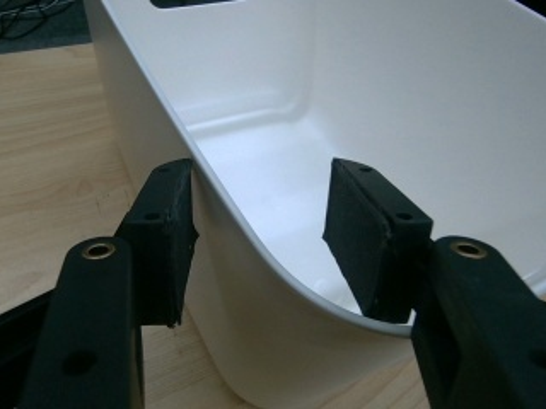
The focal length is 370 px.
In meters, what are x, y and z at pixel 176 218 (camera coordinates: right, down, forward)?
(-0.022, 0.003, 0.082)

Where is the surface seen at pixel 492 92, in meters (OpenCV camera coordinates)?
(0.128, -0.066, 0.229)

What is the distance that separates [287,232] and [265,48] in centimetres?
15.5

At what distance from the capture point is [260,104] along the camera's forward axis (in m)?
0.321

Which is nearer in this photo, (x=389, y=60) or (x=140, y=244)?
(x=140, y=244)

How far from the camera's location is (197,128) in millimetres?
303

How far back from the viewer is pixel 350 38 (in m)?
0.293

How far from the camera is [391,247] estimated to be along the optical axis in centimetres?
8.2

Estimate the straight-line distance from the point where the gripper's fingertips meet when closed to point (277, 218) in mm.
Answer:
150

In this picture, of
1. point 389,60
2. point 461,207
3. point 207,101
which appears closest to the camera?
point 461,207

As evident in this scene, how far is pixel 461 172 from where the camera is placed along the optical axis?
247 mm

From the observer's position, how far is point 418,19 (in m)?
0.253

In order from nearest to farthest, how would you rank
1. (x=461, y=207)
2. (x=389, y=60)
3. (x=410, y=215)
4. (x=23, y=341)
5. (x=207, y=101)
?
1. (x=23, y=341)
2. (x=410, y=215)
3. (x=461, y=207)
4. (x=389, y=60)
5. (x=207, y=101)

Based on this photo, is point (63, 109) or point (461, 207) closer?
point (461, 207)

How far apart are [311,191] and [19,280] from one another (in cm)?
20.1

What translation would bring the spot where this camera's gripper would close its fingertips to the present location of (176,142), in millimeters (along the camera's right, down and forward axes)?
(-30, -26, 2)

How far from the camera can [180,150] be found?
114 mm

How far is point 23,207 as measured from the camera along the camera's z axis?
22.8 cm

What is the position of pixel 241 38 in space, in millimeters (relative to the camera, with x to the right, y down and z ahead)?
(-25, -132, 292)

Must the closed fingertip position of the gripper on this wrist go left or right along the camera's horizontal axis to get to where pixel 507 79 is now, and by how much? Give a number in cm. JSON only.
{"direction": "right", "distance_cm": 13.3}

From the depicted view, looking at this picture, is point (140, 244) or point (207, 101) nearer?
point (140, 244)

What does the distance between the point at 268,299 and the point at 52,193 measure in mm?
211

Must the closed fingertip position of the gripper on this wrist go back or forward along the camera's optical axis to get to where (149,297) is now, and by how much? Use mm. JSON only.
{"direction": "back", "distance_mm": 33}

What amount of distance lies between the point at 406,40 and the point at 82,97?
10.18 inches

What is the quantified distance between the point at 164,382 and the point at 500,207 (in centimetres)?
21.5

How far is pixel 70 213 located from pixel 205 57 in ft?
0.516

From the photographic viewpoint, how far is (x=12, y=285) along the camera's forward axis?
19.7cm
